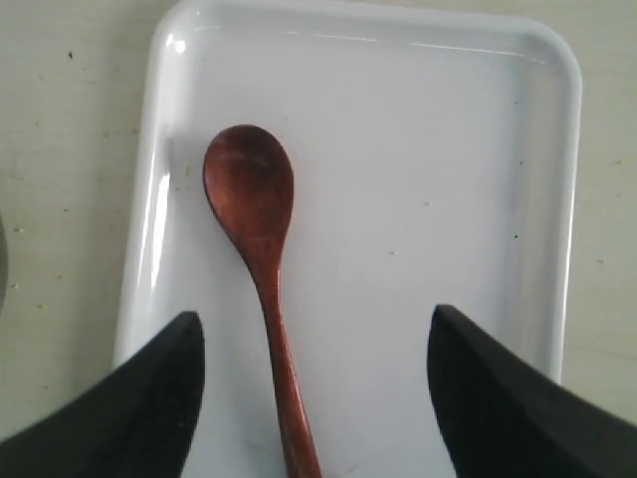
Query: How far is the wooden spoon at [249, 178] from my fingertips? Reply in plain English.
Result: Something like 12.3 cm.
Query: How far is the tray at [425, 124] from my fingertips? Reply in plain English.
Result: Something like 15.7 cm.
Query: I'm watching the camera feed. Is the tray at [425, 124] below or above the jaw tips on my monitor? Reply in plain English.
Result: The tray at [425, 124] appears above the jaw tips in the photo.
